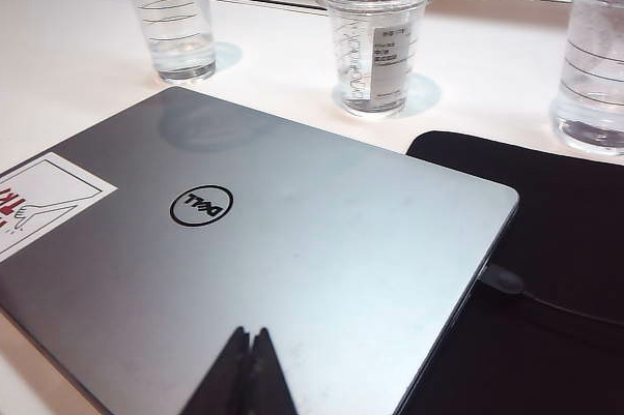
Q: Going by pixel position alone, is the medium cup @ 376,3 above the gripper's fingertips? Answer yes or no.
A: Yes
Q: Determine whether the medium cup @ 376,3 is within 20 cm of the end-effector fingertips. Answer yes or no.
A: No
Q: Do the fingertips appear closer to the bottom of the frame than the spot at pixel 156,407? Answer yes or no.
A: No
